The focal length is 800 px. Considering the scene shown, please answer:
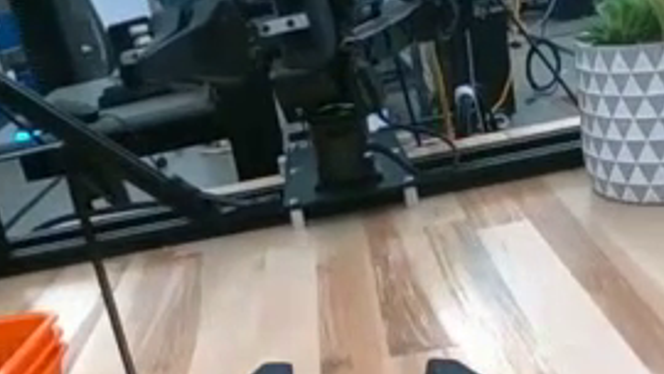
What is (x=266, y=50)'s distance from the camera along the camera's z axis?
0.589 m

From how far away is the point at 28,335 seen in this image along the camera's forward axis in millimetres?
401

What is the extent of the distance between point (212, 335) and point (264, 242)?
0.583ft

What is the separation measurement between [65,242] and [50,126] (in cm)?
12.4

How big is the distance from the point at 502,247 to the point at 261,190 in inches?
11.25

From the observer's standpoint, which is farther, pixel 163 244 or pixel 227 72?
pixel 163 244

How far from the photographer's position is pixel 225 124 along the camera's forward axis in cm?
121.2

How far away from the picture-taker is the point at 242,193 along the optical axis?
32.58 inches

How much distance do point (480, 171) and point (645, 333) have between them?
0.334 metres

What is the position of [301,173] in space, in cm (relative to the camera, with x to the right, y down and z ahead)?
(-3.2, -1.2, 80.9)

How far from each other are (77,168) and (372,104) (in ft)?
0.960

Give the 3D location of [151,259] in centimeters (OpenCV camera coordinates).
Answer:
(-17.0, 6.8, 74.1)

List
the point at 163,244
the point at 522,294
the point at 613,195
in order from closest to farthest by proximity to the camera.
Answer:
the point at 522,294, the point at 613,195, the point at 163,244

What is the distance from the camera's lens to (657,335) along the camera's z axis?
457mm

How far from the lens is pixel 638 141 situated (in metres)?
0.635

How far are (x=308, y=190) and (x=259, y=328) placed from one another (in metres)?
0.234

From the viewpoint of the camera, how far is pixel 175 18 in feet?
1.914

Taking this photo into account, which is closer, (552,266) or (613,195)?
(552,266)

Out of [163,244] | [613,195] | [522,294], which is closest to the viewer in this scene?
[522,294]

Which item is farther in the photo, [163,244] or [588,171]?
[163,244]

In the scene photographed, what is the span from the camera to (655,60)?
61.4 cm

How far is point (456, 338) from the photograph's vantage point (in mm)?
497

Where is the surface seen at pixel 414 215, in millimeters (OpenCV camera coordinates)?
(73, 27, 728)
